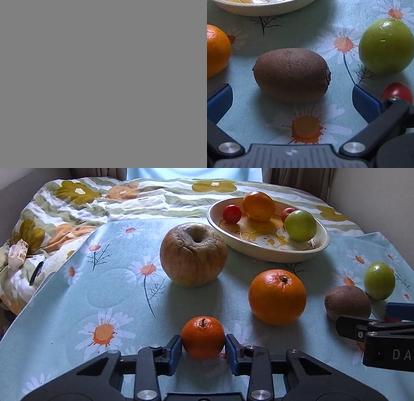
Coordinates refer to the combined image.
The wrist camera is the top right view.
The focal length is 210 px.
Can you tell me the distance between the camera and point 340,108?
0.188 meters

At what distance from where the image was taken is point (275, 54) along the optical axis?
179 mm

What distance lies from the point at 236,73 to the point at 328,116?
98 mm

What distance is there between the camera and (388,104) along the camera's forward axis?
100 millimetres

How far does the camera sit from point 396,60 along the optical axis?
177 millimetres

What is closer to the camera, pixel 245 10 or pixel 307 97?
pixel 307 97

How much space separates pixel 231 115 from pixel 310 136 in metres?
0.072

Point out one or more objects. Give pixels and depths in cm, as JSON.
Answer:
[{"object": "brown kiwi", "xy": [291, 74], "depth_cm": 16.9}, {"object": "cream bowl", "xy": [259, 9], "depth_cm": 21.5}, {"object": "green apple", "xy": [387, 46], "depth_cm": 17.5}, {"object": "cherry tomato", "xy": [397, 91], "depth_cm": 17.3}]

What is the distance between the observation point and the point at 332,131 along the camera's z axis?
0.176 metres

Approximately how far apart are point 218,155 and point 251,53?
0.559ft

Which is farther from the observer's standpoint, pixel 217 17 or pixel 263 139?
pixel 217 17

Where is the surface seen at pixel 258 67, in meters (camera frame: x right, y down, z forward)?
(-0.045, -0.013, 0.178)

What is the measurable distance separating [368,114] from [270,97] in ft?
0.325

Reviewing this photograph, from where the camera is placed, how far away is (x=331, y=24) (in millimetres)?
243

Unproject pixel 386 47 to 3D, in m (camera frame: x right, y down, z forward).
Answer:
(0.067, -0.030, 0.175)

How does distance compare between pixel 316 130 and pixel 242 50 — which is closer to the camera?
pixel 316 130

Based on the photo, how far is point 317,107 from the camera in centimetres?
18.8

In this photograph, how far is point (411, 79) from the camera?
8.06 inches
